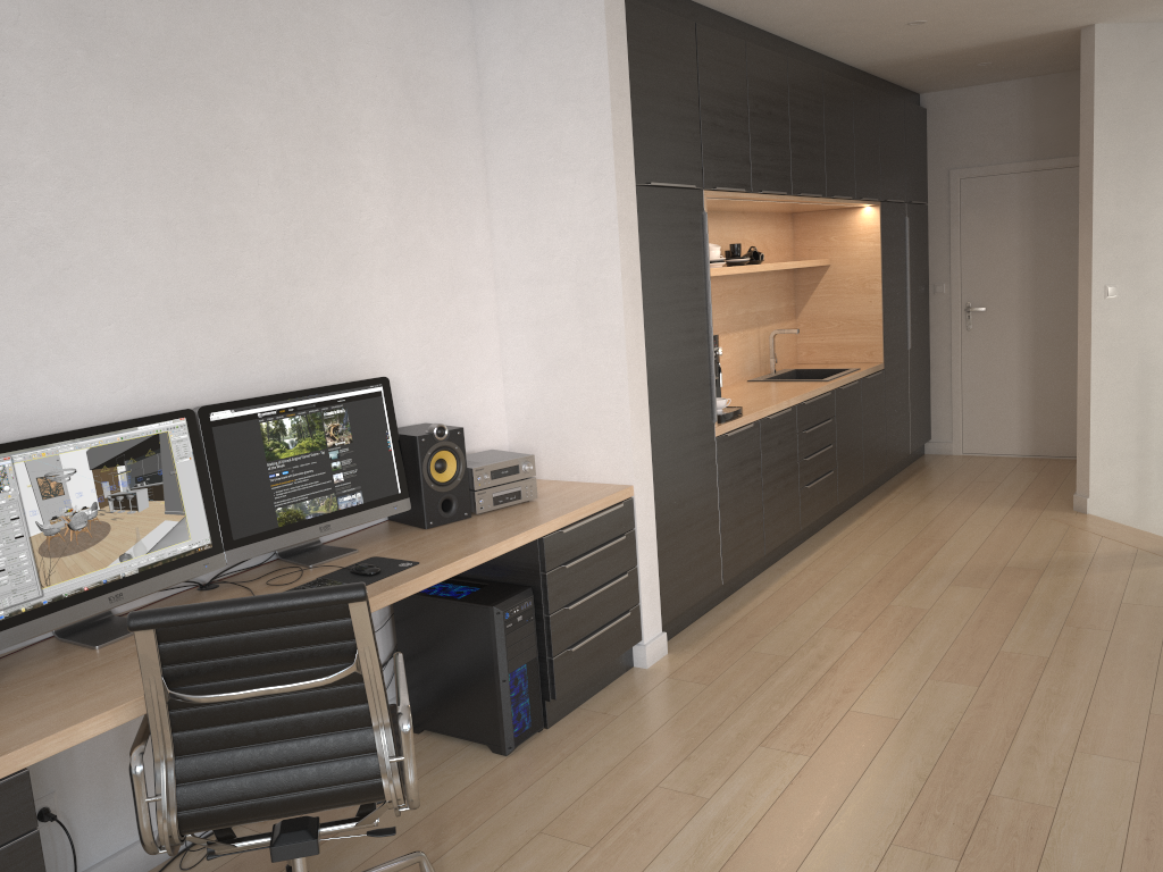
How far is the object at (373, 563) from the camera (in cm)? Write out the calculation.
Endpoints: (306, 585), (417, 563)
True size ≈ 34.0 cm
Apparent size = √((417 − 306)² + (585 − 563)²) = 113 px
Focal length ≈ 1010 px
Distance from the camera = focal length × true size / apparent size = 1010 × 34.0 / 113 = 303.9 cm
